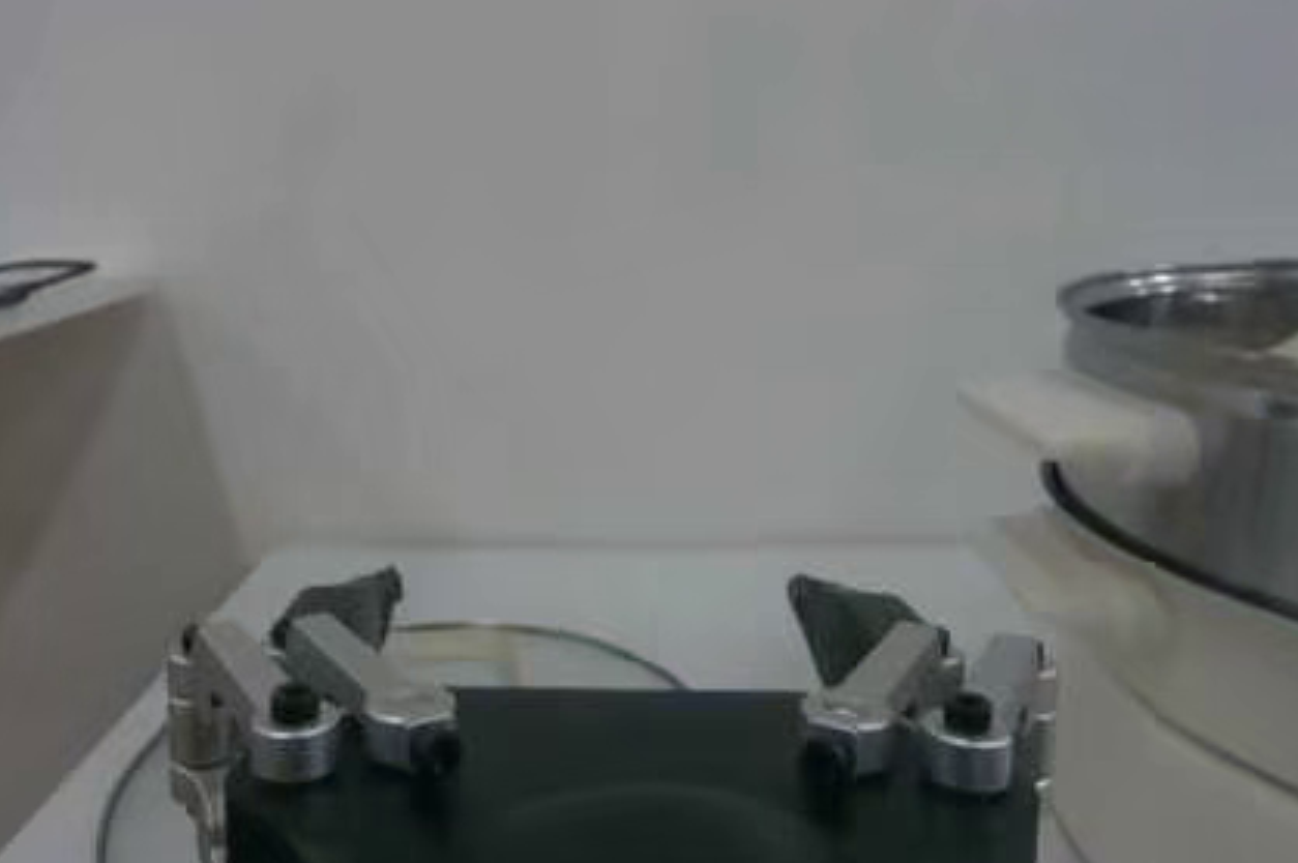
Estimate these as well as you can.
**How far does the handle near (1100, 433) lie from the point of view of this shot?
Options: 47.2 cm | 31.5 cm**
31.5 cm

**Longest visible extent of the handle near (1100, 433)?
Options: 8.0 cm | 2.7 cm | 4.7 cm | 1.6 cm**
8.0 cm

